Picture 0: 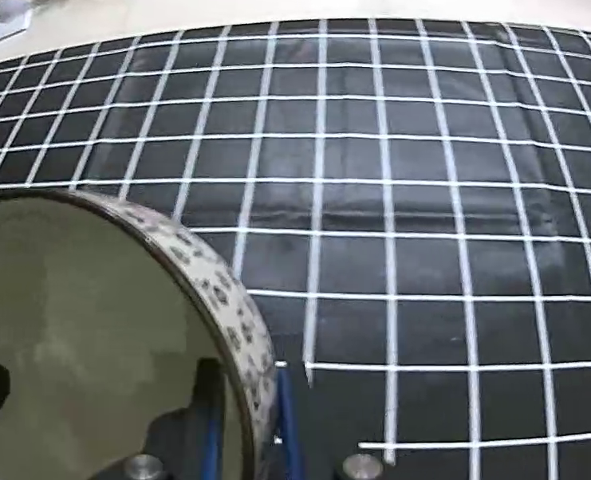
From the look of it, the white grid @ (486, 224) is 325 millimeters from the camera.
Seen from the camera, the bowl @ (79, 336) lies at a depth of 135 millimeters.
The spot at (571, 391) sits 255 millimeters from the camera.
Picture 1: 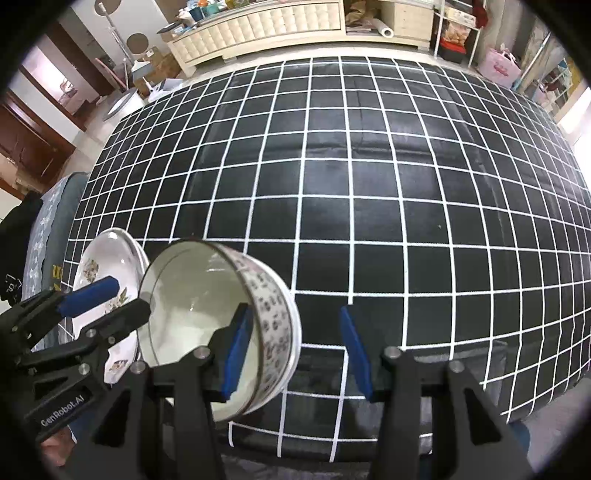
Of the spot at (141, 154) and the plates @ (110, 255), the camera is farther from the spot at (141, 154).
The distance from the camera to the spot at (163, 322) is 134 millimeters.
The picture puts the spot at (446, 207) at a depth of 189 millimeters.
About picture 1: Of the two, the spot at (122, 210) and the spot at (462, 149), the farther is the spot at (122, 210).
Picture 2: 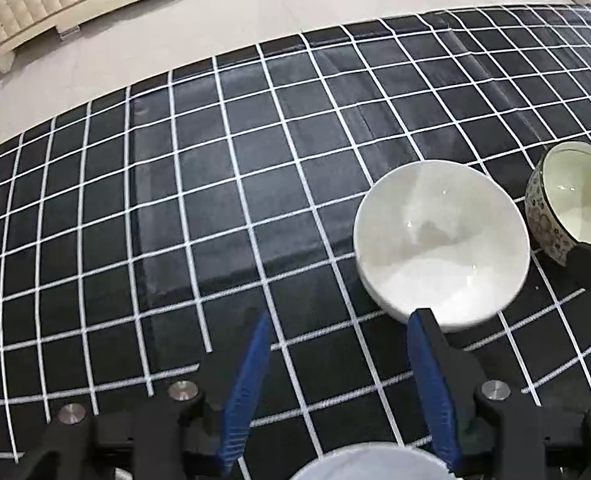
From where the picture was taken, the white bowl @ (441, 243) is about 259 millimeters away.
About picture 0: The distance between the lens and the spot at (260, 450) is 93 millimeters.
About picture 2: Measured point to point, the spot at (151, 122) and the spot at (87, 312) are 185 millimeters apart.
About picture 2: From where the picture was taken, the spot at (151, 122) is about 342 millimeters away.
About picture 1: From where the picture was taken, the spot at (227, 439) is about 159 millimeters away.
